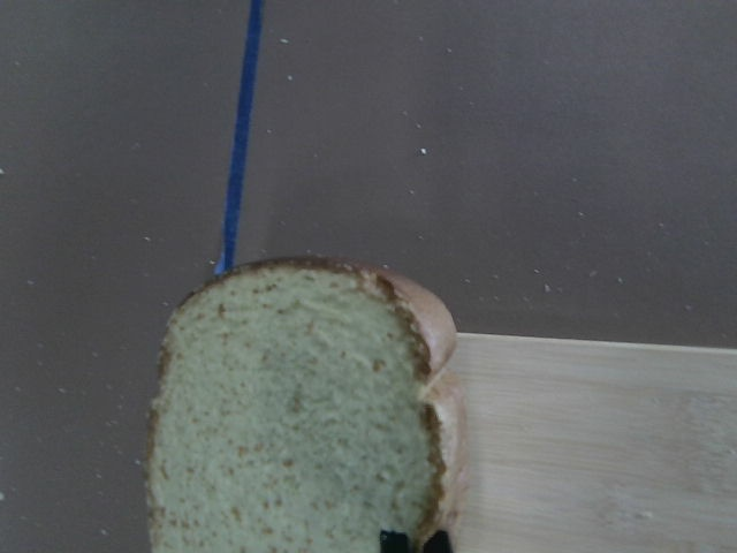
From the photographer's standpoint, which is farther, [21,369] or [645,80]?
[21,369]

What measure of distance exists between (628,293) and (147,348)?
9.67 inches

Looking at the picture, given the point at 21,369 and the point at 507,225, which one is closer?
the point at 507,225

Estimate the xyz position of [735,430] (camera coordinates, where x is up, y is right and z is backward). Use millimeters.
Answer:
(-64, 150, -216)

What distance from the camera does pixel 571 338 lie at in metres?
0.240

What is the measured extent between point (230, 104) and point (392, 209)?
109mm

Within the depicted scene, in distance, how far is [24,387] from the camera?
0.312m

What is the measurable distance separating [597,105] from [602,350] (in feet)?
0.372

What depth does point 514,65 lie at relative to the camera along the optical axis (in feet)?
0.845

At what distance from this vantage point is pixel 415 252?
0.260m

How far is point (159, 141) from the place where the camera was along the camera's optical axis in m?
0.295

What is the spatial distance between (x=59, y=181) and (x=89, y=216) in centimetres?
3.1

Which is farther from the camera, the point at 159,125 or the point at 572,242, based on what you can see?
the point at 159,125

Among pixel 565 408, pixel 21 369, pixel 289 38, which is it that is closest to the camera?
pixel 565 408

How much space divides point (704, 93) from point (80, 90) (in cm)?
33.0

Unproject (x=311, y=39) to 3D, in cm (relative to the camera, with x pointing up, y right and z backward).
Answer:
(12.5, -3.0, -28.3)

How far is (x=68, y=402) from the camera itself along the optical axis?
0.303m

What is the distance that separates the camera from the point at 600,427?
228 mm

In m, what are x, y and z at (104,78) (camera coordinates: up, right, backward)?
(0.114, -0.154, -0.308)

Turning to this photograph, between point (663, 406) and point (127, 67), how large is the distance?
326 millimetres

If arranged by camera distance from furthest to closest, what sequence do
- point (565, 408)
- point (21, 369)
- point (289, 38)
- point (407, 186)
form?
point (21, 369) > point (289, 38) > point (407, 186) > point (565, 408)

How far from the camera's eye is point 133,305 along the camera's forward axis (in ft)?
0.963

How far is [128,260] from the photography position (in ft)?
0.968
